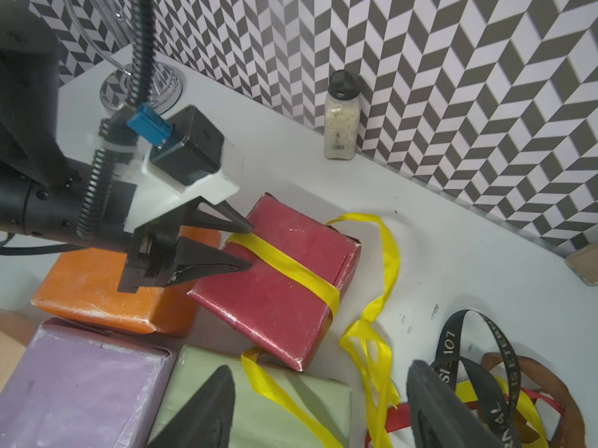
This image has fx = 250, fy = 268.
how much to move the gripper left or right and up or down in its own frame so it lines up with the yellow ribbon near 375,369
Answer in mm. Right 89 millimeters, down 181 millimeters
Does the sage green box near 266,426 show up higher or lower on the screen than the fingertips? Lower
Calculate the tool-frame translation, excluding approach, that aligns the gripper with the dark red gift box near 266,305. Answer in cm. Left 3.4 centimeters, down 9.1 centimeters
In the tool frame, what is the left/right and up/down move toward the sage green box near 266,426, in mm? Left 29 millimeters, down 153 millimeters
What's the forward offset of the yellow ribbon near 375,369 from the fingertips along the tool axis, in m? 0.134 meters
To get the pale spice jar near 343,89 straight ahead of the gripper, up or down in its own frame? Up
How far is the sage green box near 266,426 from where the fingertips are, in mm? 167 millimeters
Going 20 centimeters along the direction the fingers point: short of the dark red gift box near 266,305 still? No
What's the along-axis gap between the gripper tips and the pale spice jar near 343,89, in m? 0.335 meters
